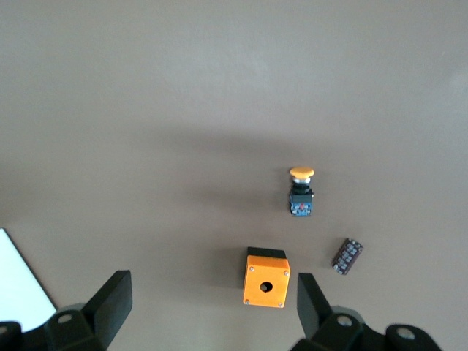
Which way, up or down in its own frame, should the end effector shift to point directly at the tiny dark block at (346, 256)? down
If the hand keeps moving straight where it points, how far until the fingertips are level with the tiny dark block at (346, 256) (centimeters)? 32.5
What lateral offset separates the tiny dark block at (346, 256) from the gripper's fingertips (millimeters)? 212 right
